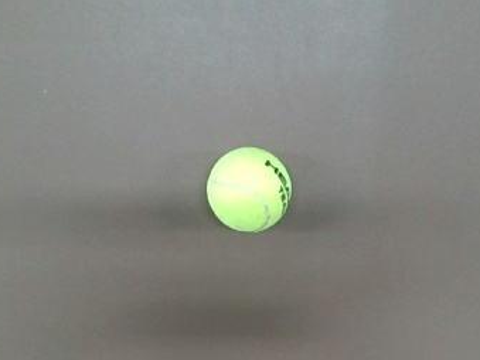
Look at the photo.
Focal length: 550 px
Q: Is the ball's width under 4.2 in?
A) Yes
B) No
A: A
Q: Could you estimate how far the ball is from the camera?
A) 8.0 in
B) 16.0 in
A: B
